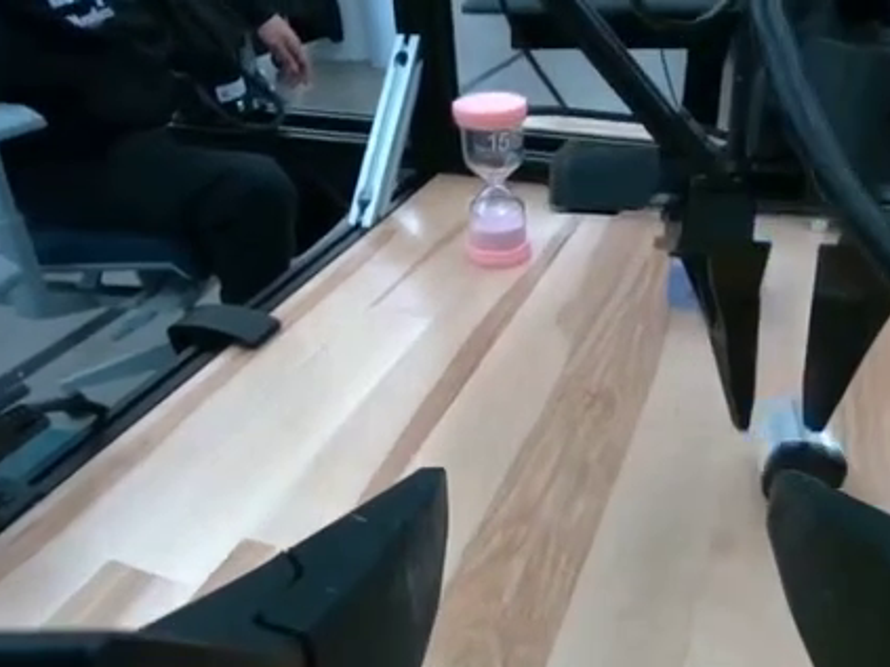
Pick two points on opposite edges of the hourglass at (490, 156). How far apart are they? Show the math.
Real span ≈ 10.4 cm
Edge pixels: (489, 93), (492, 265)
Span in the image = √((492 - 489)² + (265 - 93)²) = 172 px
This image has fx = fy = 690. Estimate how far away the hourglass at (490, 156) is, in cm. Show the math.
Distance from the camera = focal length × real span / span in the image = 690 × 10.4 / 172 = 41.7 cm
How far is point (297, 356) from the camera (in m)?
0.372
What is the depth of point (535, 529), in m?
0.275
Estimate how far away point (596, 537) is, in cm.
27.1
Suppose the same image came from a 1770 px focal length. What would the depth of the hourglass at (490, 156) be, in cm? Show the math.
Distance from the camera = focal length × real span / span in the image = 1770 × 10.4 / 172 = 107.0 cm
